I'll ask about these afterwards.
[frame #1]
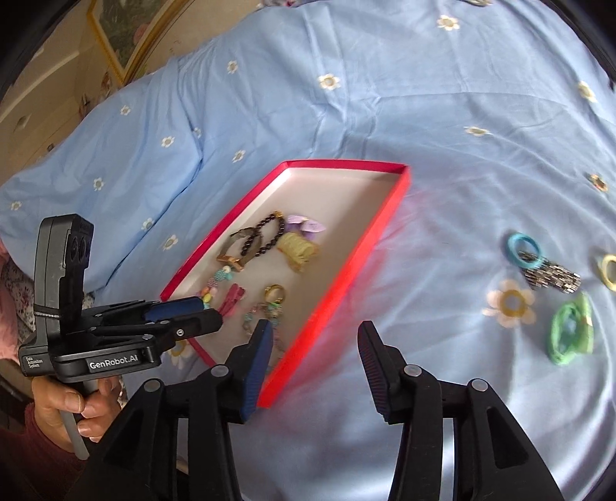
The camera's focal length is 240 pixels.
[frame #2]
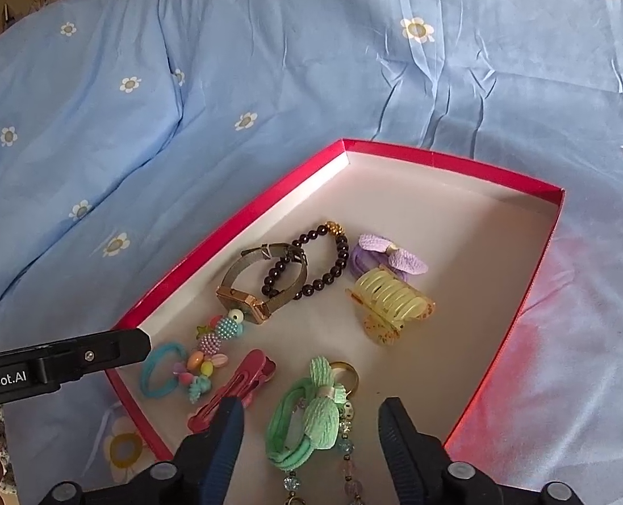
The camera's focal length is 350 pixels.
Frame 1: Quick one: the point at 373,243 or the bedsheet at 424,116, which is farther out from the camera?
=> The bedsheet at 424,116.
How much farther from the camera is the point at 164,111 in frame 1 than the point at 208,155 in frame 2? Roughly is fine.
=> 87 millimeters.
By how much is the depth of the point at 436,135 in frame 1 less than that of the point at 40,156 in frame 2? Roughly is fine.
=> 232 millimeters.
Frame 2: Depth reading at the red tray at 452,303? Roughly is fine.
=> About 188 millimeters.
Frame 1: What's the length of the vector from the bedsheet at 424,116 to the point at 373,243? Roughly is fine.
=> About 324 millimeters.
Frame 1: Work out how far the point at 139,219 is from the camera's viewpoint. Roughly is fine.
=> About 576 millimeters.
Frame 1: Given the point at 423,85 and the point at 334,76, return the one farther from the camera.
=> The point at 334,76.
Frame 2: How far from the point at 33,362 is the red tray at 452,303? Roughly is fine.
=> About 210 millimeters.
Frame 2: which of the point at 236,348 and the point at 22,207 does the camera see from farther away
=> The point at 22,207.
